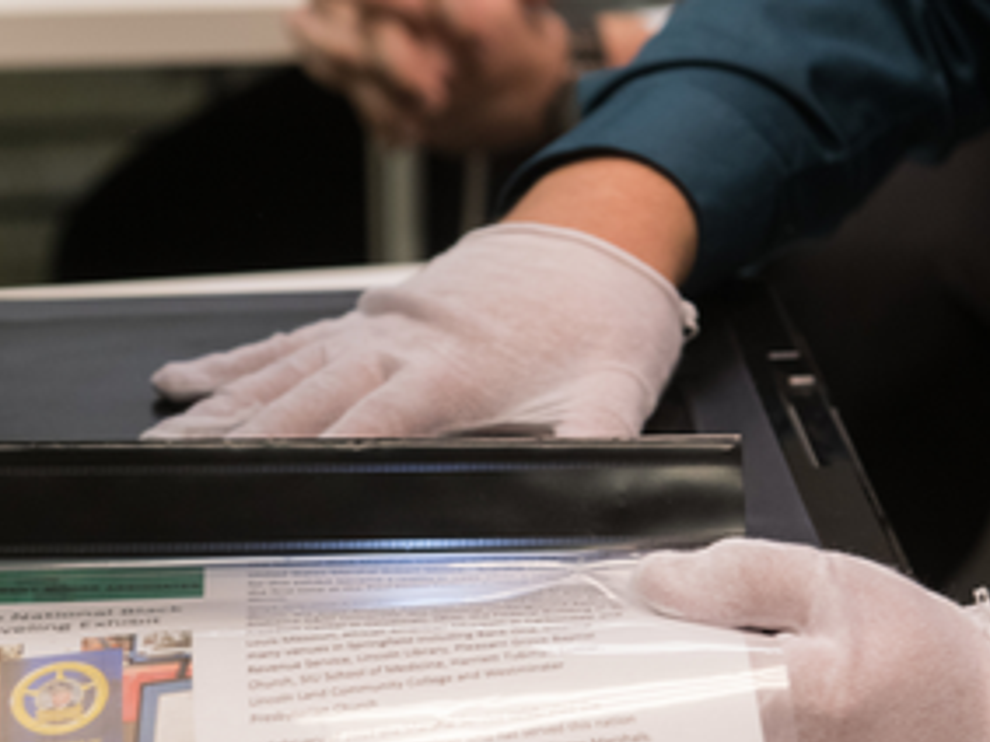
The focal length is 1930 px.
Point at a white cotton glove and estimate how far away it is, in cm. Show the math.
Pixel: (460, 351)
Edges: (145, 435), (690, 309)
Size in the image = √((690 − 145)² + (435 − 309)²) = 559 px
Physical size ≈ 18.5 cm
Distance = focal length × physical size / size in the image = 1930 × 18.5 / 559 = 63.9 cm
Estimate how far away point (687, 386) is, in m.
0.67
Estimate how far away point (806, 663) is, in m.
0.49
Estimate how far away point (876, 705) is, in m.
0.49
